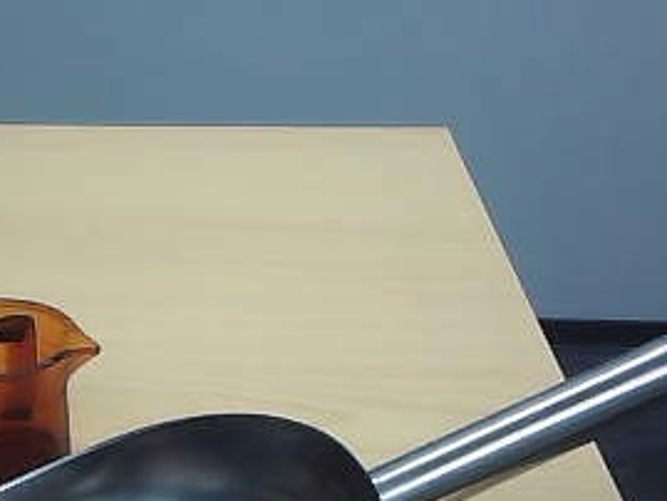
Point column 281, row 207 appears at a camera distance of 651 mm.
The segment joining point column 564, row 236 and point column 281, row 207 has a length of 1386 mm.
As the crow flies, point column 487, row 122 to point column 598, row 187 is 228 mm.
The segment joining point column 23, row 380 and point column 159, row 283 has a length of 204 mm.
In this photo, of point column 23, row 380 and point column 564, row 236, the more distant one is point column 564, row 236.
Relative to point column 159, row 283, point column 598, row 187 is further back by 1393 mm.
